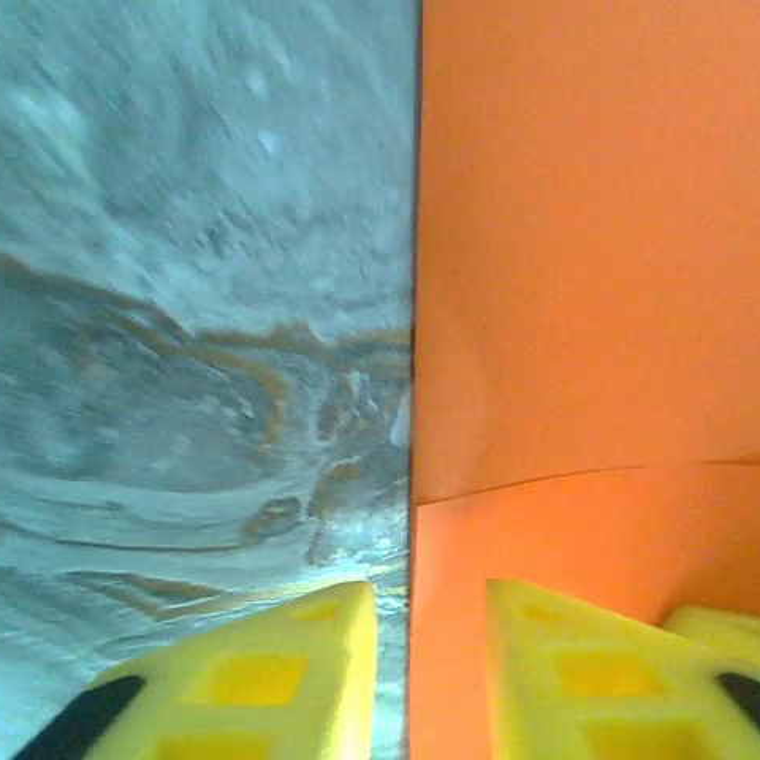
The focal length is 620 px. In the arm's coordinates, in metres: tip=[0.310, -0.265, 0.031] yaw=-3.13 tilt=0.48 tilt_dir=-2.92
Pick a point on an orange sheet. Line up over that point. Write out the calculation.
Orange sheet: at (668, 249)
Where the gripper would land: (385, 559)
Gap right in the image ≈ 0.049 m
Gap up in the image ≈ 0.049 m
Image right, in the arm's axes = (cos(yaw), sin(yaw)) = (cos(-3.13), sin(-3.13)) = (-1.000, -0.012)
Image up, in the arm's axes = (-sin(yaw), cos(yaw)) = (0.012, -1.000)
Move = gap right · image right + gap up · image up = 0.049 · (-1.000, -0.012) + 0.049 · (0.012, -1.000) = (-0.048, -0.050) m
Target = tip + move = (0.310, -0.265) + (-0.048, -0.050) = (0.262, -0.315) m
Distance to move = √((-0.048)² + (-0.050)²) = 0.069 m
Lined up to begin with (within 0.02 m)? 0.069 ≥ 0.02, so no
